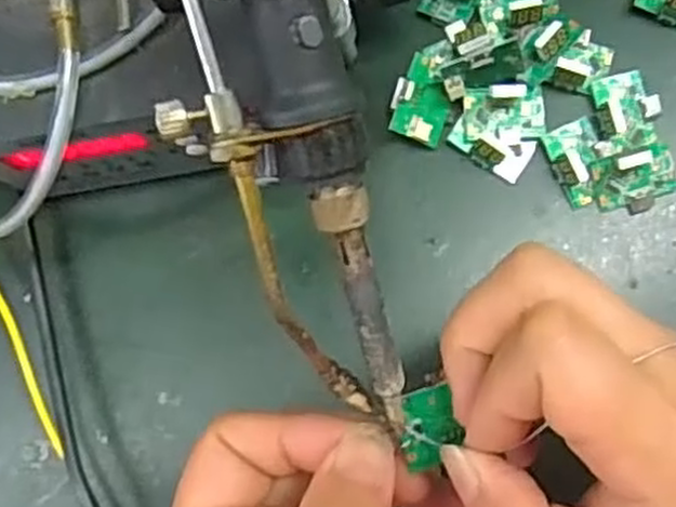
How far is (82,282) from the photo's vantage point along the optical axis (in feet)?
1.09

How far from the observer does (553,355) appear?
169 millimetres

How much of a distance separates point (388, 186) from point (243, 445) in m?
0.13

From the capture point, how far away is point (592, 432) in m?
0.17

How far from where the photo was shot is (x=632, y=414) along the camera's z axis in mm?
167

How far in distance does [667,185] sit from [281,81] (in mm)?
179

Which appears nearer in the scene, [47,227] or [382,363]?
[382,363]

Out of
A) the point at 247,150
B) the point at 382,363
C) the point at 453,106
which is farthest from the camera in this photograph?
the point at 453,106

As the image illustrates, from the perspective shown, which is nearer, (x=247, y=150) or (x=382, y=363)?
(x=247, y=150)

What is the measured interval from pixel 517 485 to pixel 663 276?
0.14 metres

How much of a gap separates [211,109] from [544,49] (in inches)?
6.33

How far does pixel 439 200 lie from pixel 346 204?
0.436ft

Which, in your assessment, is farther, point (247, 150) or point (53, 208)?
point (53, 208)

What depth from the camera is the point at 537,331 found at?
17.1 centimetres

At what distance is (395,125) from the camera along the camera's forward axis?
12.00 inches

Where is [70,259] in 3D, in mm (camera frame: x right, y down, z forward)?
(-99, 2, 333)

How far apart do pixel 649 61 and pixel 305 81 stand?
0.18 meters

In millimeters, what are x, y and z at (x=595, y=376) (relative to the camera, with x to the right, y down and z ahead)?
(55, 26, 168)

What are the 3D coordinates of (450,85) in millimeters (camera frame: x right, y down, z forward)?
(42, -62, 300)

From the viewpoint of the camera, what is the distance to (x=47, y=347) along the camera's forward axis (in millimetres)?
315

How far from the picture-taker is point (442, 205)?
312 millimetres

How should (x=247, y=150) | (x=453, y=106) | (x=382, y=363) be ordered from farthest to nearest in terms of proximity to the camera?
(x=453, y=106)
(x=382, y=363)
(x=247, y=150)

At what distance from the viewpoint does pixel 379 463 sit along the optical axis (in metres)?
0.21
